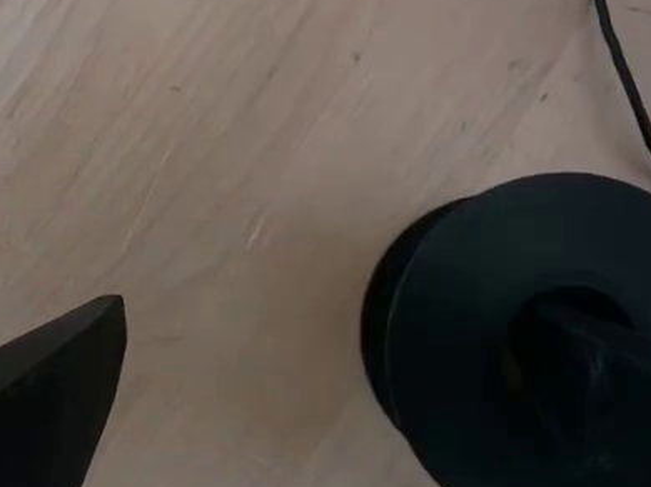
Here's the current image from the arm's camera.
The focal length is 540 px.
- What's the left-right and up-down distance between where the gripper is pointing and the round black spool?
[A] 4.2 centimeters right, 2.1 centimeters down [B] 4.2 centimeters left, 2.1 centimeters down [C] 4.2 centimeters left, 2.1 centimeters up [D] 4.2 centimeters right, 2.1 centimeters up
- [D] 4.2 centimeters right, 2.1 centimeters up
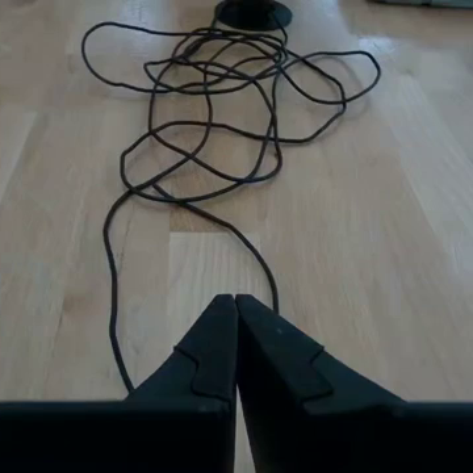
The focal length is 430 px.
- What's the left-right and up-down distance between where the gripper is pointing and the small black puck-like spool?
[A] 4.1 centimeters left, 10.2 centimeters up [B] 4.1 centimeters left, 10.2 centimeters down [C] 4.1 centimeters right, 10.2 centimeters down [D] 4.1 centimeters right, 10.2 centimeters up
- [D] 4.1 centimeters right, 10.2 centimeters up
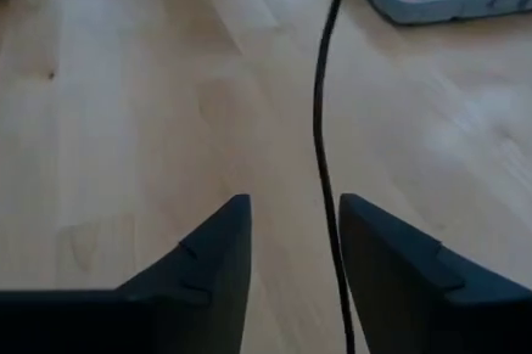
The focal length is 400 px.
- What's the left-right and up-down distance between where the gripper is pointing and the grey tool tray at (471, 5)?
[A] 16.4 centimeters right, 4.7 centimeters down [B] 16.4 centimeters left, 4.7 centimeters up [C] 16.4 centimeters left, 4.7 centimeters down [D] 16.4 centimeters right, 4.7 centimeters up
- [D] 16.4 centimeters right, 4.7 centimeters up
